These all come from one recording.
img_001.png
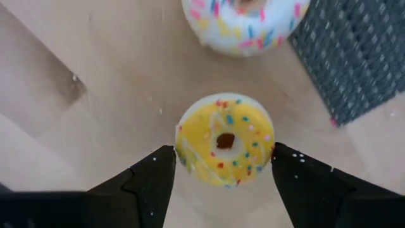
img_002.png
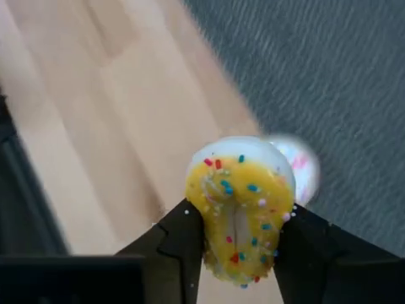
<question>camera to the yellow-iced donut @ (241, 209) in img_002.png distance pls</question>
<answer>7.8 centimetres</answer>
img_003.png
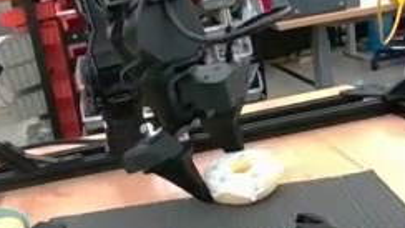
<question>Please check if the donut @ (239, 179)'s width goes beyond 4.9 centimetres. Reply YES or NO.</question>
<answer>YES</answer>
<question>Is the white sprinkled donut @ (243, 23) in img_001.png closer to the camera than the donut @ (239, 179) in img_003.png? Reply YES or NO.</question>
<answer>YES</answer>
